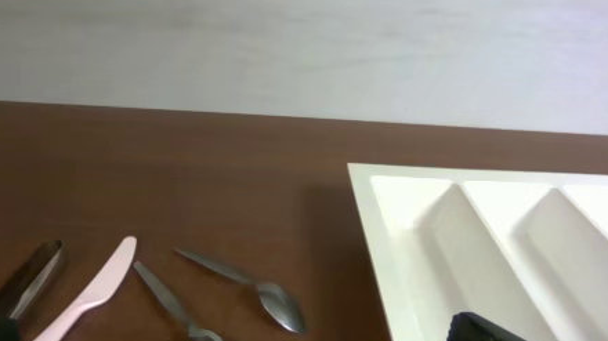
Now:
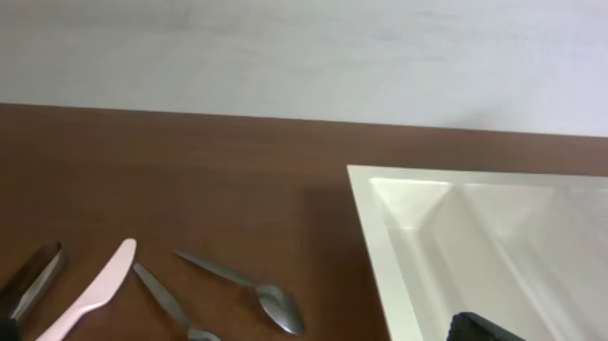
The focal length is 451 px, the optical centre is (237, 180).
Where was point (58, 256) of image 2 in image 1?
[58, 254]
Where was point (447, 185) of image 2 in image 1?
[448, 183]
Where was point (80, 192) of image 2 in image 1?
[81, 190]
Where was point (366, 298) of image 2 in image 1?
[367, 297]
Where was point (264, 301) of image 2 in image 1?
[265, 299]
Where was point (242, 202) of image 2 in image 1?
[243, 200]
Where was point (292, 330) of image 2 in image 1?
[292, 328]
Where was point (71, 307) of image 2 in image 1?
[71, 305]
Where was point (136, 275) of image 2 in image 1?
[136, 273]
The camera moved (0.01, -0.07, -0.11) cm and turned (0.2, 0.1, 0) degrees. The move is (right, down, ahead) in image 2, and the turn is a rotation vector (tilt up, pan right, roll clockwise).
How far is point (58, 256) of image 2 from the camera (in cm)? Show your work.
Match in image 1: (58, 254)
Lens distortion: small
With the camera's turn undone = (58, 254) rotated by (-0.2, -0.1, 0) degrees = (57, 256)
Parallax in x = 57 - 58 = -1 px, too small to triangulate
Depth by eye: about 35.8 cm
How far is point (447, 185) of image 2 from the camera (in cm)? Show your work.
Match in image 1: (448, 183)
Lens distortion: small
With the camera's turn undone = (448, 183) rotated by (-0.2, -0.1, 0) degrees = (447, 185)
Parallax in x = 447 - 447 = 0 px, too small to triangulate
Depth by eye: about 38.7 cm
